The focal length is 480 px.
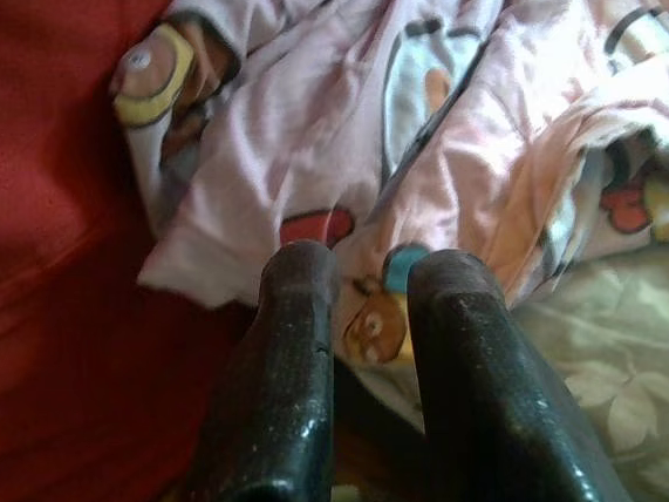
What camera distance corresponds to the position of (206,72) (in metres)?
0.280

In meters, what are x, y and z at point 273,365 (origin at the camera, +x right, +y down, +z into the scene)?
(-0.008, 0.015, 0.061)

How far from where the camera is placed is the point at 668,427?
0.311m

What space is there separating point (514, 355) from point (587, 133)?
265 mm

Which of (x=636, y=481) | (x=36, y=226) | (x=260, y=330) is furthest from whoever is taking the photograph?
(x=636, y=481)

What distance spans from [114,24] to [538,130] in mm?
280

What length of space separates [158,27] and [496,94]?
0.775 ft

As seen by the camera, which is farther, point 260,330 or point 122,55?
point 122,55

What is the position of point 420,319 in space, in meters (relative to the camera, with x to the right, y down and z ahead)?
(0.016, 0.013, 0.087)

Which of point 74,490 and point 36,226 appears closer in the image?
point 36,226

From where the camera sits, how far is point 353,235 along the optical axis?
31.9 centimetres

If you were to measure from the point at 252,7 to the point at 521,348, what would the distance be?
298 mm

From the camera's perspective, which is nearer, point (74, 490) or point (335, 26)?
point (335, 26)

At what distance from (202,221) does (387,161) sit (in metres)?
0.126

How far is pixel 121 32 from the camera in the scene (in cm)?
23.7

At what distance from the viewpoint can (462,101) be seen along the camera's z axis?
0.342 metres

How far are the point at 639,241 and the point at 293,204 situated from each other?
242 millimetres

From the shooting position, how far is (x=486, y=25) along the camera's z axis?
15.08 inches

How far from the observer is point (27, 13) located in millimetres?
179

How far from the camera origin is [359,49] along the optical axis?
317mm

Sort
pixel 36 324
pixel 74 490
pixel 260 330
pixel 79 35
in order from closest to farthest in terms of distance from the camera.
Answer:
pixel 260 330
pixel 79 35
pixel 36 324
pixel 74 490

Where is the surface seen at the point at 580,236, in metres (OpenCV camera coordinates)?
(0.154, -0.009, 0.292)

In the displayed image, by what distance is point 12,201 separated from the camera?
0.222 m
